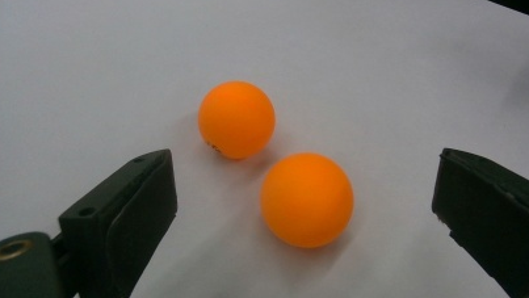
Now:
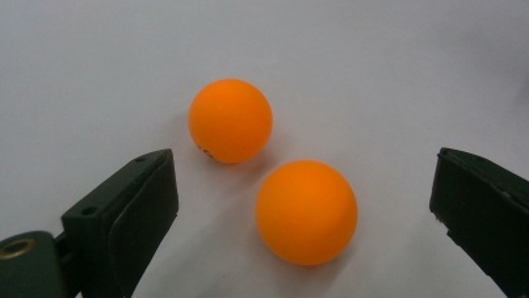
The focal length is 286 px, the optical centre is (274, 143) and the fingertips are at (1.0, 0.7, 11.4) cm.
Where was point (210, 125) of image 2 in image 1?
[219, 124]
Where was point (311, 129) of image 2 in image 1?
[312, 128]
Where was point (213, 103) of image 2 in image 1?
[221, 103]
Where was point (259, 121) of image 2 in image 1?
[263, 120]
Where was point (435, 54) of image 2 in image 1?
[427, 61]
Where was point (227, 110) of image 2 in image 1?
[235, 109]
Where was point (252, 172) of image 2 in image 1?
[257, 167]
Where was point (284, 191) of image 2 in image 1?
[286, 178]
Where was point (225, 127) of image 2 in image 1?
[232, 124]
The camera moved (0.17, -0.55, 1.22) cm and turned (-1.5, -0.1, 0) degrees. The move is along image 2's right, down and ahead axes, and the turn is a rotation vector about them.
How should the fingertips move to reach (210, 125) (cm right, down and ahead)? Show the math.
In image 1: (219, 124)
Lens distortion: small
With the camera's turn undone = (219, 124) rotated by (1.5, 0.1, 0) degrees = (219, 116)
Shift in x = 219 - 210 = 9 px, too small to triangulate
Estimated depth ≈ 12.4 cm
Right of the camera = (x - centre x) × depth / focal length = (210 - 274) × 12.4 / 286 = -2.8 cm
Down from the camera = (y - centre y) × depth / focal length = (125 - 143) × 12.4 / 286 = -0.8 cm
From the fingertips = (right, down, depth) - fingertips = (-2.8, -0.8, 12.4) - (1.0, 0.7, 11.4) = (-3.8, -1.5, 1.0) cm
Is that point where the fingertips would close? maybe
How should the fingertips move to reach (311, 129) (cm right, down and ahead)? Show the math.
In image 1: (312, 128)
Lens distortion: small
With the camera's turn undone = (312, 128) rotated by (1.5, 0.1, 0) degrees = (313, 120)
Shift in y = 120 - 129 = -9 px, too small to triangulate
Estimated depth ≈ 17.2 cm
Right of the camera = (x - centre x) × depth / focal length = (311 - 274) × 17.2 / 286 = 2.2 cm
Down from the camera = (y - centre y) × depth / focal length = (129 - 143) × 17.2 / 286 = -0.8 cm
From the fingertips = (right, down, depth) - fingertips = (2.2, -0.8, 17.2) - (1.0, 0.7, 11.4) = (1.2, -1.5, 5.8) cm
Is that point where the fingertips would close? no
